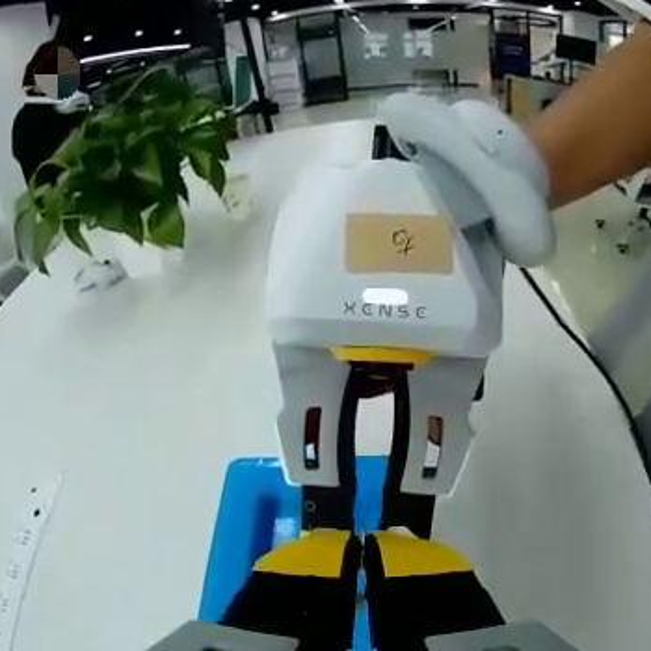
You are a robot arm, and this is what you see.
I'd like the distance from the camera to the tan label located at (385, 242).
Approx. 9.0 centimetres.
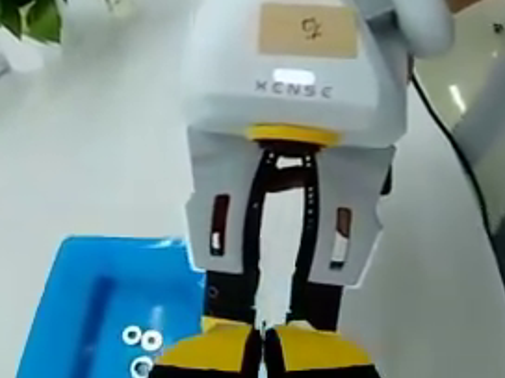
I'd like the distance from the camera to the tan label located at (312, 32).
Approx. 9.7 centimetres.
